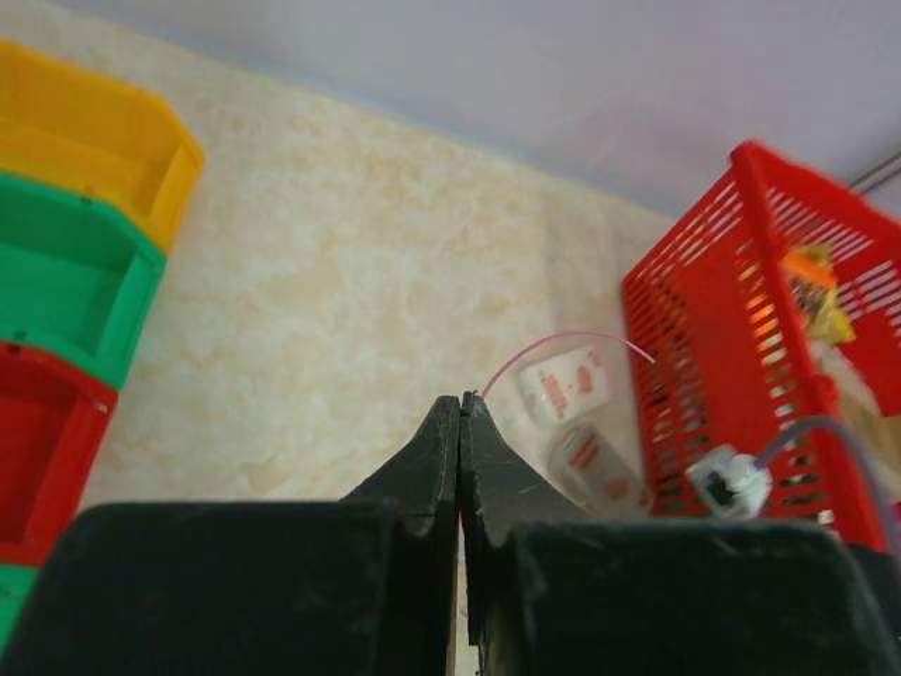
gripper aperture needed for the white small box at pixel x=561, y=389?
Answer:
It measures about 7.0 centimetres.
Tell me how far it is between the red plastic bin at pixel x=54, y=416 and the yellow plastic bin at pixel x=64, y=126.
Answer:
About 26.2 centimetres, straight-line.
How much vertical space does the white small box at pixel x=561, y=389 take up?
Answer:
It's 2.9 centimetres tall.
